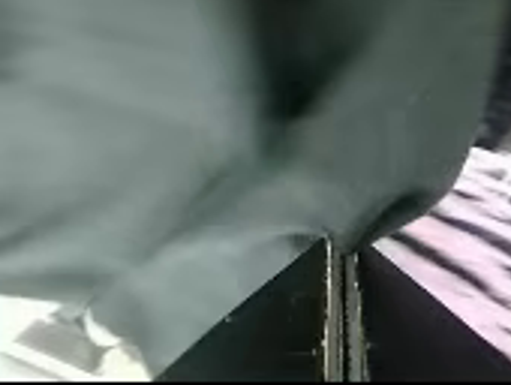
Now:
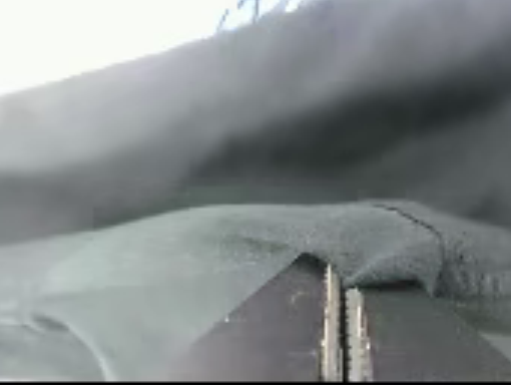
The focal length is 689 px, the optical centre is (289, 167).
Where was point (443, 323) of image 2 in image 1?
on the gripper
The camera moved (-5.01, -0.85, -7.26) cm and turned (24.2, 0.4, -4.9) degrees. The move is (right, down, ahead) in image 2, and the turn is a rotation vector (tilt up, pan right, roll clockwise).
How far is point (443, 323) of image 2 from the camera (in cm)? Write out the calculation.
Match in image 1: it moves with the camera, so can't triangulate
Estimated depth ≈ 12.2 cm
